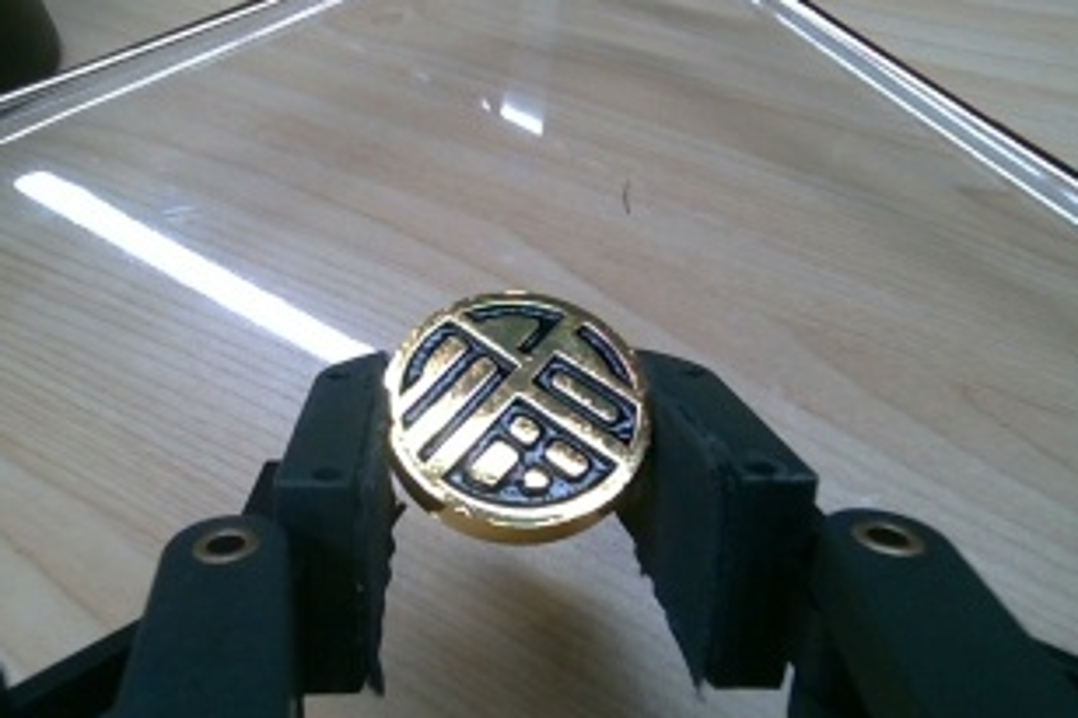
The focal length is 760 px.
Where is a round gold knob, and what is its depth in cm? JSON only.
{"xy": [519, 436], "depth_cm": 8.7}
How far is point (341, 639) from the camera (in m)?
0.073
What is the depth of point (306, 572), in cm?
7.2
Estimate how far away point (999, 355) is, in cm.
14.5
